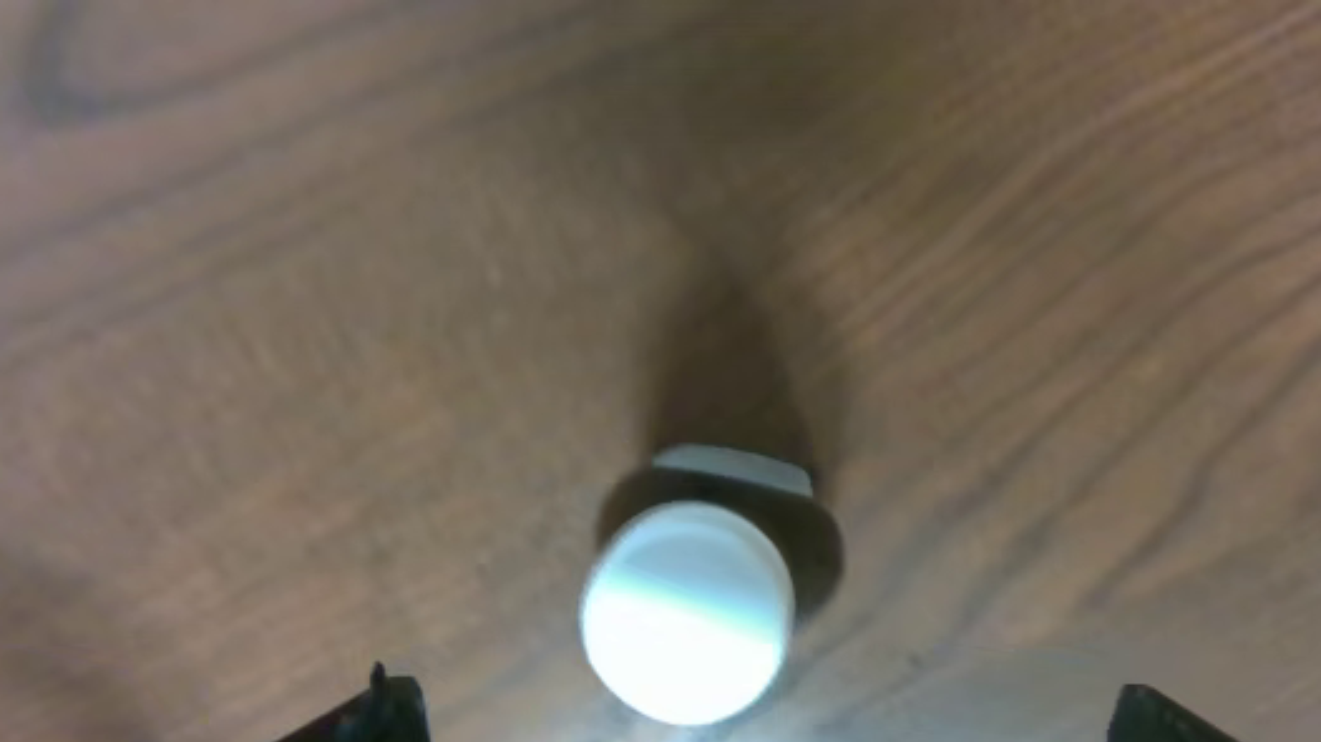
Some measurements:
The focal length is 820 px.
How wide must the gripper open to fit around the white cap at (690, 589) in cm?
3.2 cm

Could you estimate how far the white cap at (690, 589) is from the camera in cm?
12.1 cm

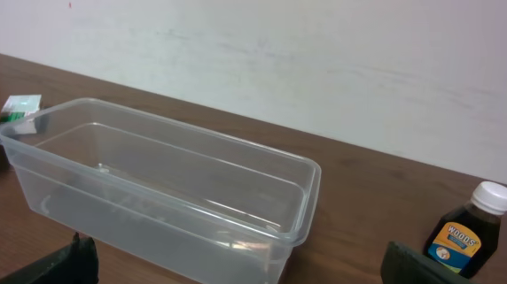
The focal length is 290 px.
How wide must the gripper open to fit around the container at (116, 182) in cm?
15.7 cm

Could you estimate how far the white cap at (493, 198) is from the camera in cm?
26.7 cm

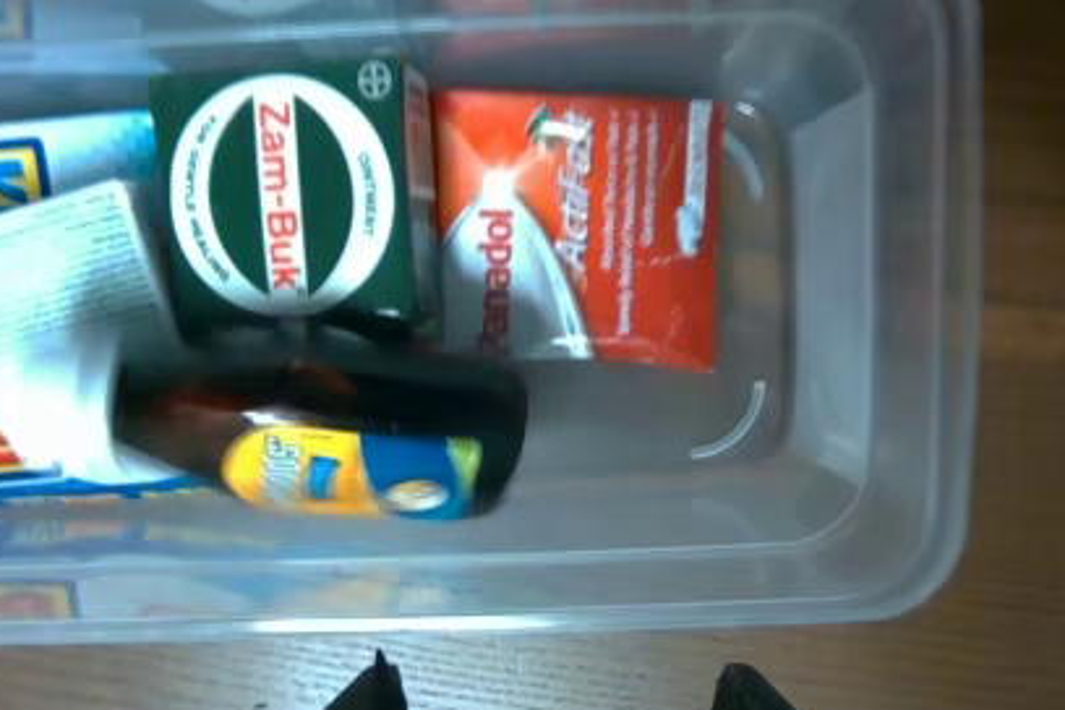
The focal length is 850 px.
How wide must the gripper open to fit around the green Zam-Buk box at (296, 150) in cm?
6.4 cm

Could you estimate how far the green Zam-Buk box at (296, 150) is from the camera in cm?
20.3 cm

